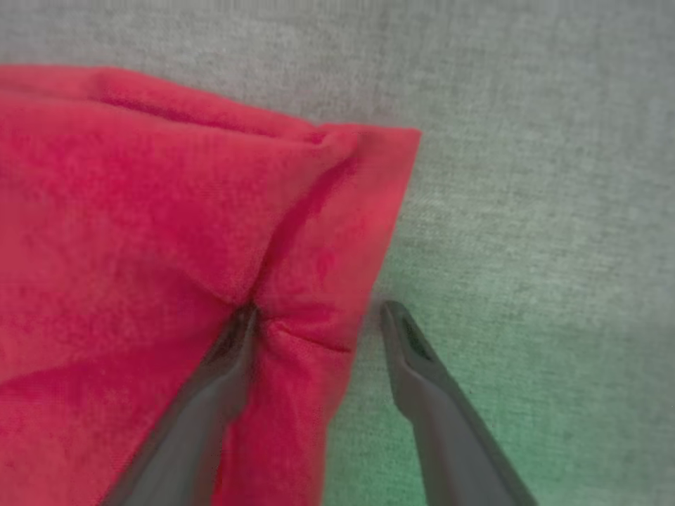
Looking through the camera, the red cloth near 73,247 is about 0.09 m away.
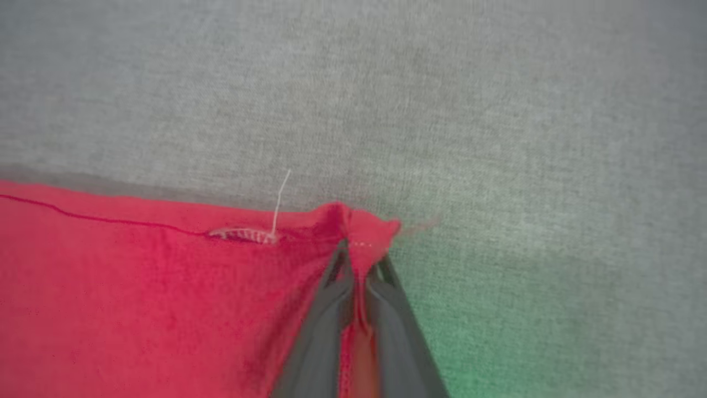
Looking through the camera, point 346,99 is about 0.12 m away.
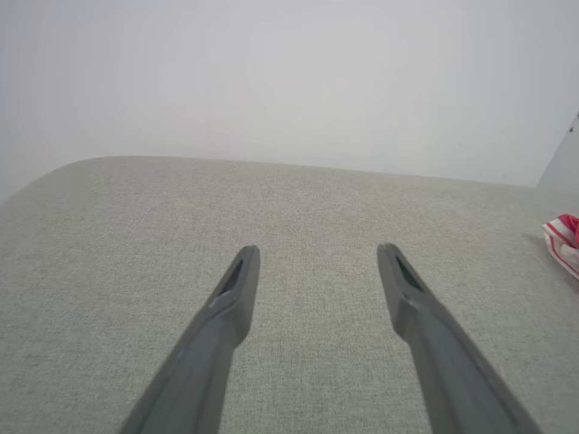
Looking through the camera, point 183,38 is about 0.54 m away.
